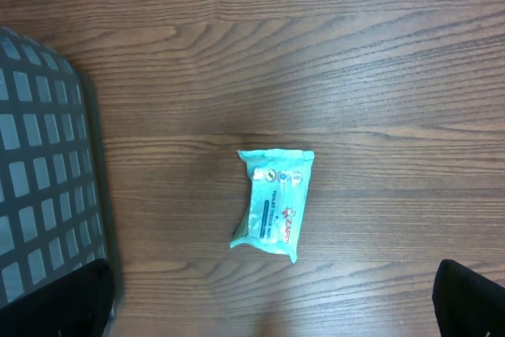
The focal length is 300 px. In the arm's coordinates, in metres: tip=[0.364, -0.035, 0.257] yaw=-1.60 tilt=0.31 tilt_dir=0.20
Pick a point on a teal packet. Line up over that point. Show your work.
Teal packet: at (279, 168)
Spot straight below the gripper: (284, 164)
Error right in the picture ≈ -0.006 m
Error up in the picture ≈ -0.004 m
Picture right, in the arm's axes = (cos(yaw), sin(yaw)) = (cos(-1.60), sin(-1.60)) = (-0.029, -1.000)
Picture up, in the arm's axes = (-sin(yaw), cos(yaw)) = (1.000, -0.029)
Move = error right × picture right + error up × picture up = -0.006 × (-0.029, -1.000) + (-0.004) × (1.000, -0.029) = (-0.004, 0.006) m
Target = tip + move = (0.364, -0.035) + (-0.004, 0.006) = (0.360, -0.029) m
Distance to move = √((-0.004)² + 0.006²) = 0.007 m
Already lined up (within 0.02 m)? 0.007 < 0.02, so yes
